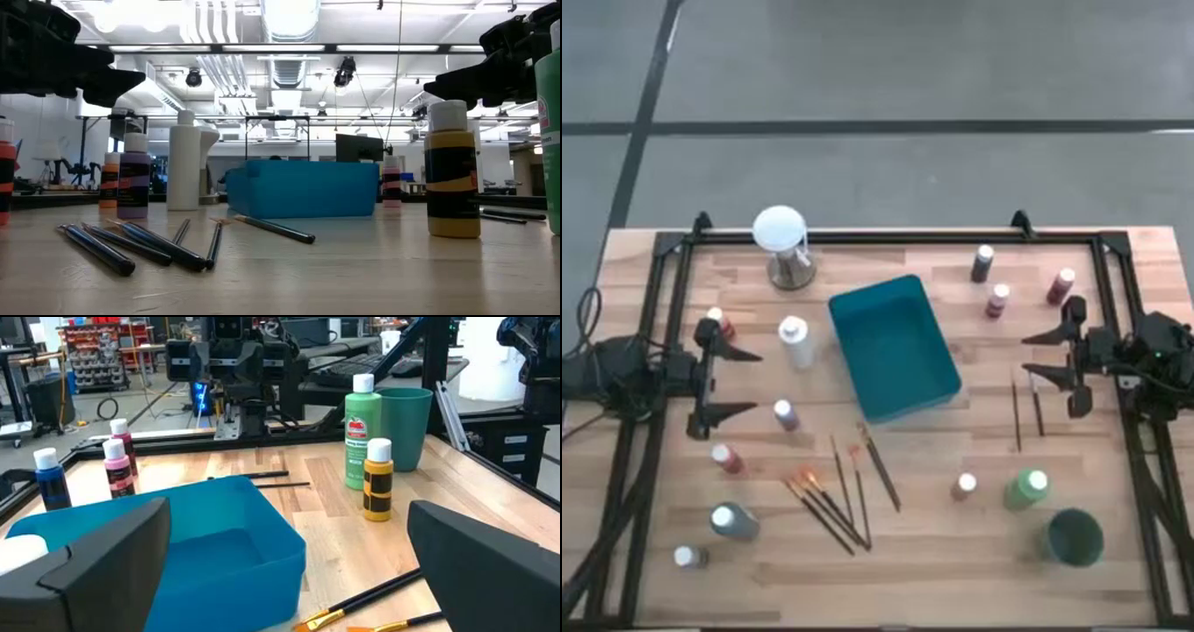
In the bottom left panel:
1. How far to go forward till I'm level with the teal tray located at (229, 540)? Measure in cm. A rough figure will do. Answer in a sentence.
In the pointing direction, the distance still to close between the jaws and the teal tray located at (229, 540) is 27 cm.
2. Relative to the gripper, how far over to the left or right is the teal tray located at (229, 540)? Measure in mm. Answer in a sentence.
Taken left-right from the claw, the teal tray located at (229, 540) is located 43 mm to the left.
